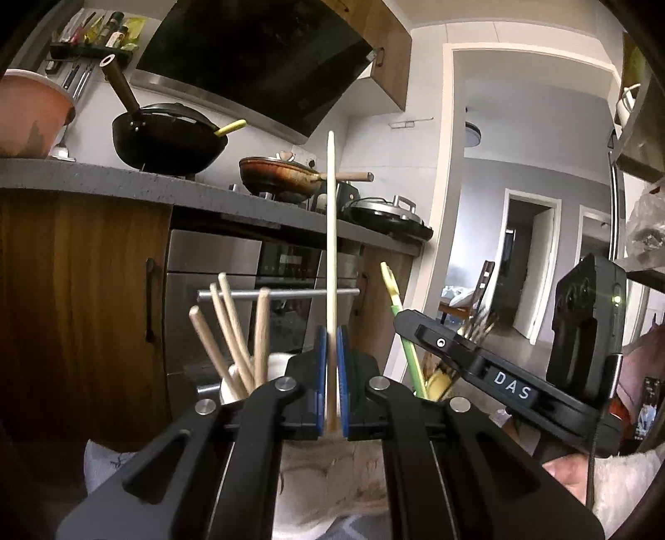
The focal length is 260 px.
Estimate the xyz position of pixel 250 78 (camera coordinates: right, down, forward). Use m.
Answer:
(-0.312, -0.770, 0.763)

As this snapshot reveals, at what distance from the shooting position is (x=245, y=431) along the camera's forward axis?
0.06 metres

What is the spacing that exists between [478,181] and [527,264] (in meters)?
1.60

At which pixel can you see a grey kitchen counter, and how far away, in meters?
(124, 182), 0.268 meters

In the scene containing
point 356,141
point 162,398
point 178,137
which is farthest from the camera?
point 356,141

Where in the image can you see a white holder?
(274, 366)

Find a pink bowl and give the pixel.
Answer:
(29, 111)

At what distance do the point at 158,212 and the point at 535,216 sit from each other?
449.9 centimetres

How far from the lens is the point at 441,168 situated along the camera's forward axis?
3.422ft

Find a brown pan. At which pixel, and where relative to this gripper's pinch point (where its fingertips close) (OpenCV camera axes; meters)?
(282, 178), offset (-0.148, -0.334, 0.637)

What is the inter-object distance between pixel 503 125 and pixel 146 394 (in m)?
3.60

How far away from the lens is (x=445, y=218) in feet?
3.54

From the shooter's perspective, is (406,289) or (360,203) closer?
(360,203)

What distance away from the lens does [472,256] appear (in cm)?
315.3

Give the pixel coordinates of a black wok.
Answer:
[166,141]

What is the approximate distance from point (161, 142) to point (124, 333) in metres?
0.42

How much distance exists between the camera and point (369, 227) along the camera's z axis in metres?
0.93

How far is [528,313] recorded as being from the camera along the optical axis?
2.97m

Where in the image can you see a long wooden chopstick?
(331,232)

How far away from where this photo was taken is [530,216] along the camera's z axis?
299.6 cm

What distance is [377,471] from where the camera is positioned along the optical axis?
0.13 metres

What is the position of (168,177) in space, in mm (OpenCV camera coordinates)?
(-250, -148, 321)

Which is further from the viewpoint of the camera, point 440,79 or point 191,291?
point 440,79
